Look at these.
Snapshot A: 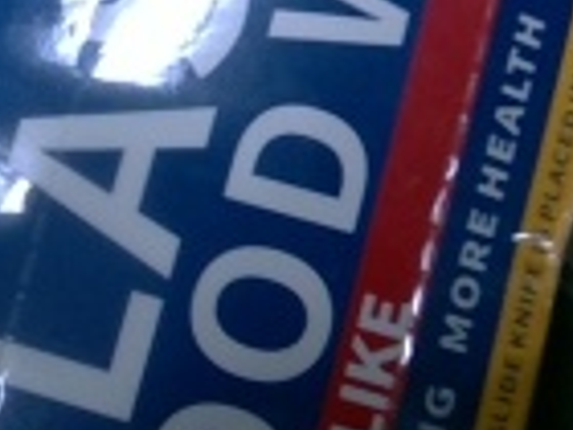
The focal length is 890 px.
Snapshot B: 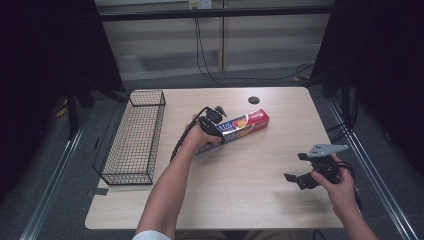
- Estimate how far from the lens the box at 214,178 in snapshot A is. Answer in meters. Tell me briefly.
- That's 0.055 meters.
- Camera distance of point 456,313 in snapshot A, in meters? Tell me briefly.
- That's 0.066 meters.
